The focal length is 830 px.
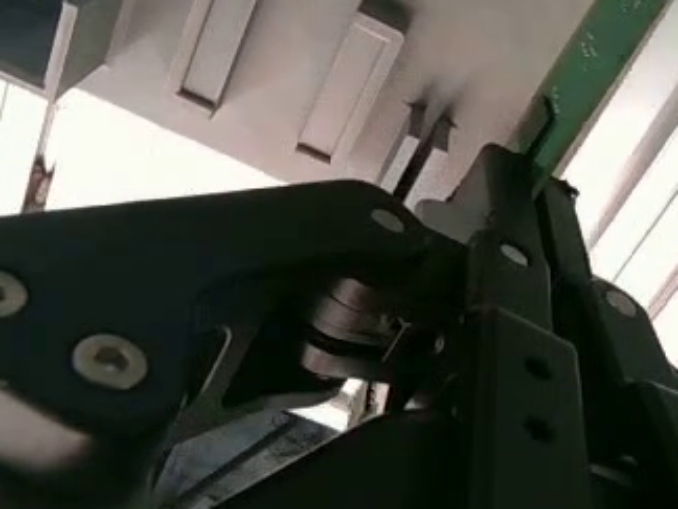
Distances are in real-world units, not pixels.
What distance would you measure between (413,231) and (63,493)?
60 mm

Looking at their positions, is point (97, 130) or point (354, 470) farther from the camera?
point (97, 130)

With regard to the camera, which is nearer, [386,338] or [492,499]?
[492,499]

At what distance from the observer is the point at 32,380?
0.07 m

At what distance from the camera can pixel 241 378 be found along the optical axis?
0.363ft

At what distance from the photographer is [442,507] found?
0.08 m

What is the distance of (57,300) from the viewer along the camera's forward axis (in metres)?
0.08

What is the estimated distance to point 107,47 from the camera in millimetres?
293

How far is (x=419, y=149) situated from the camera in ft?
0.95

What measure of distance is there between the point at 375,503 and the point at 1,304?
0.125 ft

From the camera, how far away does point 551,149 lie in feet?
0.52

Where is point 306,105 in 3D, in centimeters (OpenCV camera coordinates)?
(-1.1, -5.2, 29.5)

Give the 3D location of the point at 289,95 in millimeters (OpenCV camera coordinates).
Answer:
(-16, -55, 294)

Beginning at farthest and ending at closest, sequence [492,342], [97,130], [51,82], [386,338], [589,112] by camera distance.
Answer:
1. [97,130]
2. [51,82]
3. [589,112]
4. [386,338]
5. [492,342]

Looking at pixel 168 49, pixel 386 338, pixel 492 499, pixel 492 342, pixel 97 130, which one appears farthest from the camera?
pixel 97 130

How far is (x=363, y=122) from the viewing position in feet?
0.94

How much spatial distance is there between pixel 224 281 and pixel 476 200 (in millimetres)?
63

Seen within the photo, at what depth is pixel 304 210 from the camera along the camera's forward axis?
111mm

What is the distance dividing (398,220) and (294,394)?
0.03 metres

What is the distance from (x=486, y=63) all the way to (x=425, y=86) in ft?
0.07

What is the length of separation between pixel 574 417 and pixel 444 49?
20.8 centimetres

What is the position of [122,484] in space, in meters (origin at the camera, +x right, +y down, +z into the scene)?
(-0.019, 0.020, 0.076)

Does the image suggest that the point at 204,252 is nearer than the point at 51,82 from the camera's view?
Yes
